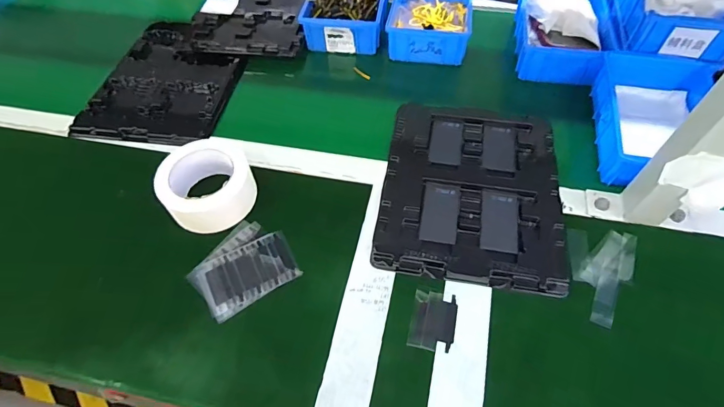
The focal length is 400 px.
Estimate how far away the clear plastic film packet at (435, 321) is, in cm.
44.1
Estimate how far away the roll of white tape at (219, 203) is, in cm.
51.9
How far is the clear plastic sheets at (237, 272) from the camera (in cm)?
48.5
